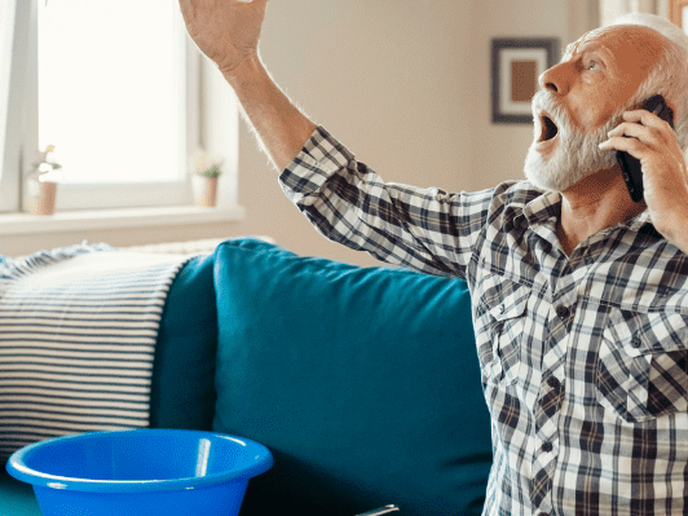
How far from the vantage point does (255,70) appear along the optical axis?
5.83ft

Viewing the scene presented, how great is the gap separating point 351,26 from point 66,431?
263 centimetres

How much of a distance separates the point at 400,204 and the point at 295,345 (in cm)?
38

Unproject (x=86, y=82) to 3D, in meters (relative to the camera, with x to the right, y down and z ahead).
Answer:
(-0.76, -0.52, 3.70)

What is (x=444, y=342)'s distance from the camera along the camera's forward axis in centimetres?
187

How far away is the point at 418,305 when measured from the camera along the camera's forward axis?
1927 mm

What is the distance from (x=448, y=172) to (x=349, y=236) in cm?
340

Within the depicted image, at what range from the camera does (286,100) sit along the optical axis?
1796 mm

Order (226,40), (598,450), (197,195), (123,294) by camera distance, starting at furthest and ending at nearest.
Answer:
1. (197,195)
2. (123,294)
3. (226,40)
4. (598,450)

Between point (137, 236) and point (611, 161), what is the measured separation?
233 cm

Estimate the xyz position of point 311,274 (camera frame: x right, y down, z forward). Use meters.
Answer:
(-0.05, 0.03, 2.06)

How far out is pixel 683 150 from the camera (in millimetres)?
1484

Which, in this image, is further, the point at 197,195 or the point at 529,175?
the point at 197,195

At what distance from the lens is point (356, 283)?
6.62 ft

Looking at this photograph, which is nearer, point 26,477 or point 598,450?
point 598,450

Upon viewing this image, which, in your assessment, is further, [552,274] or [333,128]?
[333,128]

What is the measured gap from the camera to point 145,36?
12.8 ft

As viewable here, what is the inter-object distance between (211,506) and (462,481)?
0.36 metres

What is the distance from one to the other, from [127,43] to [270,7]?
0.53 metres

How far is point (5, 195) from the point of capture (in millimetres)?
3432

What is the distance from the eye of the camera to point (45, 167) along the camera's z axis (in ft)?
11.2

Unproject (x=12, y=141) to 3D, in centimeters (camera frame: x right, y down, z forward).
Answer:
(-91, -32, 345)

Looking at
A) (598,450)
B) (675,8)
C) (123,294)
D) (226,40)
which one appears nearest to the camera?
(598,450)
